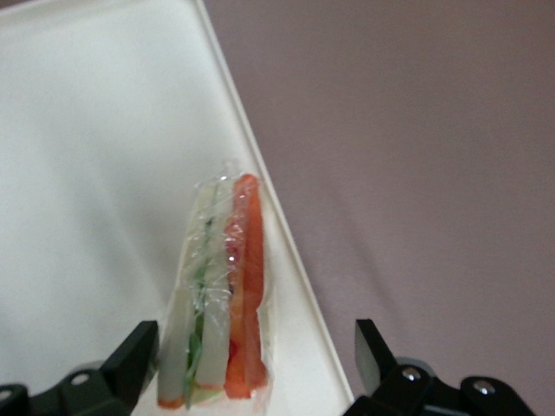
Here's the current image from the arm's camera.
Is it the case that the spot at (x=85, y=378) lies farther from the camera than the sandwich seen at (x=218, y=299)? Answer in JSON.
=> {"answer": false}
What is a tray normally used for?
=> A tray is normally used for holding or carrying things, such as food.
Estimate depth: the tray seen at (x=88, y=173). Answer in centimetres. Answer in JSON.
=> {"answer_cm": 24.3}
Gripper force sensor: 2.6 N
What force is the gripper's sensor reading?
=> 2.6 N
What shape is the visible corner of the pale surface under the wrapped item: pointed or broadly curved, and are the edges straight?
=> Its long visible edge is straight.
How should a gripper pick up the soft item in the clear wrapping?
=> Grip it gently so that it isn't squashed and the wrapping doesn't tear.
